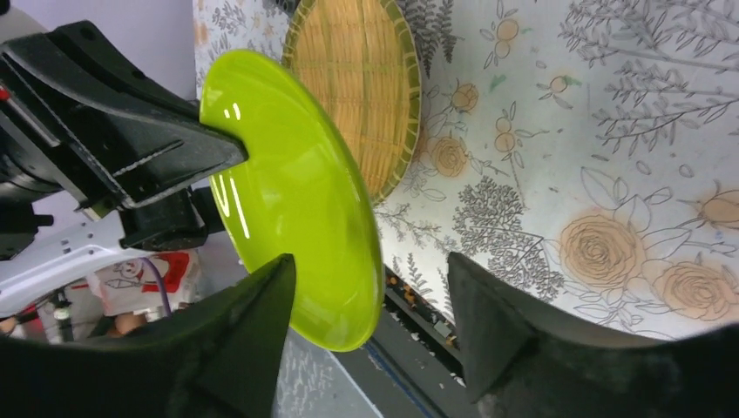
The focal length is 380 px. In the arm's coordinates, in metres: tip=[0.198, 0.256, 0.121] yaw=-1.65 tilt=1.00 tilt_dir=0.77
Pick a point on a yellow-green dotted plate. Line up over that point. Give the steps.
Yellow-green dotted plate: at (291, 195)
Going straight down, the gripper lands at: (371, 259)
Error right in the image ≈ -0.070 m
Error up in the image ≈ 0.012 m
Image right, in the arm's axes = (cos(yaw), sin(yaw)) = (cos(-1.65), sin(-1.65)) = (-0.079, -0.997)
Image up, in the arm's axes = (-sin(yaw), cos(yaw)) = (0.997, -0.079)
Move = error right × image right + error up × image up = -0.070 × (-0.079, -0.997) + 0.012 × (0.997, -0.079) = (0.017, 0.069) m
Goal = tip + move = (0.198, 0.256) + (0.017, 0.069) = (0.215, 0.325) m
Distance to move = √(0.017² + 0.069²) = 0.071 m
Lined up to begin with (within 0.02 m)? 0.071 ≥ 0.02, so no
